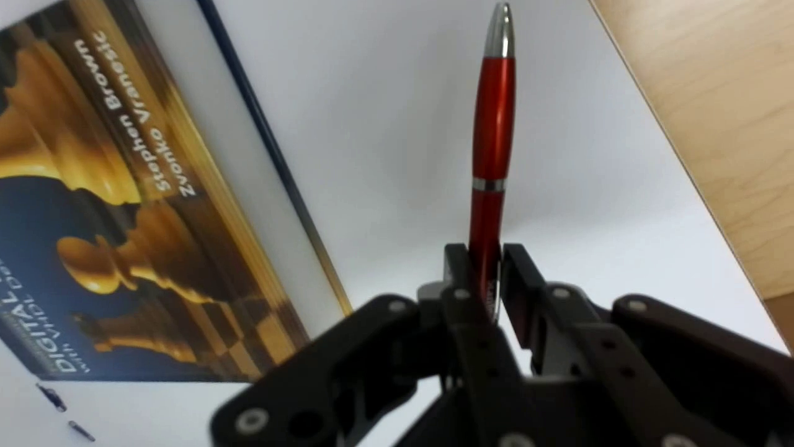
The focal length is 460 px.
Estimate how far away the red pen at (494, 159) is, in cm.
14.5
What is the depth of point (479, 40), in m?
0.161
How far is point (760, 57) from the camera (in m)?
0.272
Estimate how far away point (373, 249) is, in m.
0.227
